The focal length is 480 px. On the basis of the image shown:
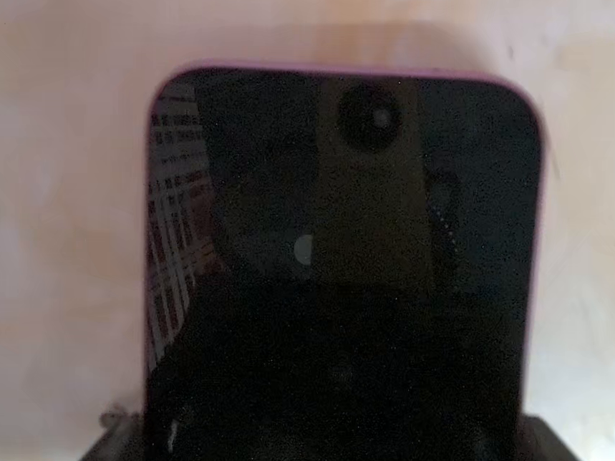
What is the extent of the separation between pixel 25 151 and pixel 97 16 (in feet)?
0.092

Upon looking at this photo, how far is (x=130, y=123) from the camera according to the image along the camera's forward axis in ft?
0.305

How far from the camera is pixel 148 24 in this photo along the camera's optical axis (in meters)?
0.089

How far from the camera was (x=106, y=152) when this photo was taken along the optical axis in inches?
3.72

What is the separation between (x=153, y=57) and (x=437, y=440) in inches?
3.25

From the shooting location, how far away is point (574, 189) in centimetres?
9.3

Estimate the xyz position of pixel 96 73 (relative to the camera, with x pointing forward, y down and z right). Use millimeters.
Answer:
(91, -28, -40)

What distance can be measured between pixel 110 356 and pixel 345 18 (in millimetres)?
79

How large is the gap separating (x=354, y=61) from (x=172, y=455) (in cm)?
7.5

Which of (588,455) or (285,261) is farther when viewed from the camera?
(588,455)

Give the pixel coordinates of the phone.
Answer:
(342, 209)

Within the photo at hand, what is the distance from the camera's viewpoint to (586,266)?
0.316 ft

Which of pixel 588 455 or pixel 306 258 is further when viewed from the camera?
pixel 588 455

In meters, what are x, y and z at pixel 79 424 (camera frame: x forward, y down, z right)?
(0.107, 0.037, -0.047)

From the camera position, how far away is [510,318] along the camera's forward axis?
0.278ft

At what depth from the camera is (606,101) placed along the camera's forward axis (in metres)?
0.089

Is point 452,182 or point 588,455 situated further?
point 588,455

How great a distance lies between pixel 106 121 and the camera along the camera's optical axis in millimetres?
93
